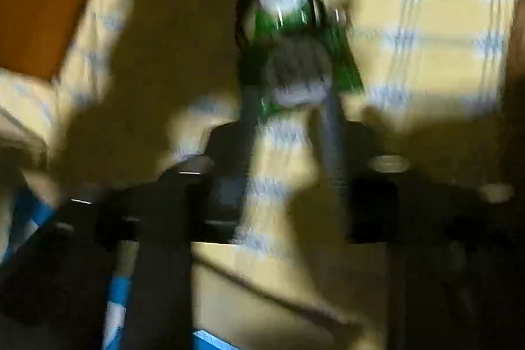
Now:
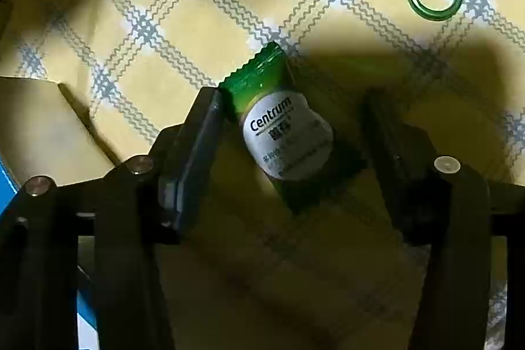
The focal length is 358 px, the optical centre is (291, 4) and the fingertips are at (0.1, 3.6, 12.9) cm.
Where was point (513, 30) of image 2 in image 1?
[360, 29]
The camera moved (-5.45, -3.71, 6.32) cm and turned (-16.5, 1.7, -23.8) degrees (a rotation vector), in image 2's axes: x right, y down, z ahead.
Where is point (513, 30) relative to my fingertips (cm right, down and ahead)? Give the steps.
Match in image 1: (360, 29)
Lens distortion: too large to triangulate
Depth ~ 11.7 cm
Right of the camera ~ 8.4 cm
Down from the camera ~ 1.0 cm
Offset = (right, down, depth) - fingertips = (8.4, 1.0, 11.7) - (0.1, 3.6, 12.9) = (8.3, -2.6, -1.2) cm
Between the fingers? no
